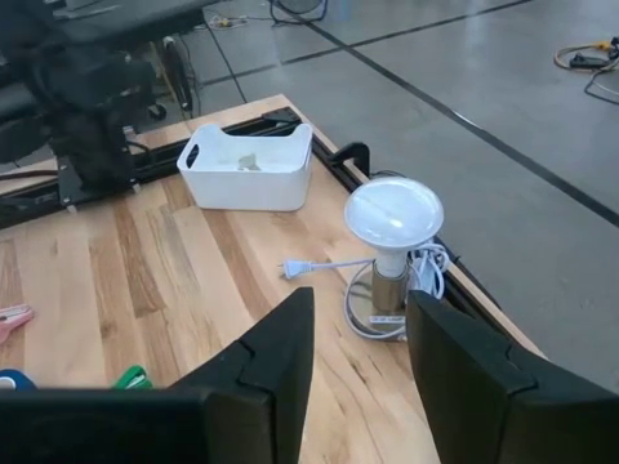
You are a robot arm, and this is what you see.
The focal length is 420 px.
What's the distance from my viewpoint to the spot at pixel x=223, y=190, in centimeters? Its depth is about 64.7 centimeters.
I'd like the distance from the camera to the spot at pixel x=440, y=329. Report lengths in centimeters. Maybe 8.1 centimeters.
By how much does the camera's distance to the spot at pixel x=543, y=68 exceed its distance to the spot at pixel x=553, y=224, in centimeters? Around 111.3 centimeters deeper.
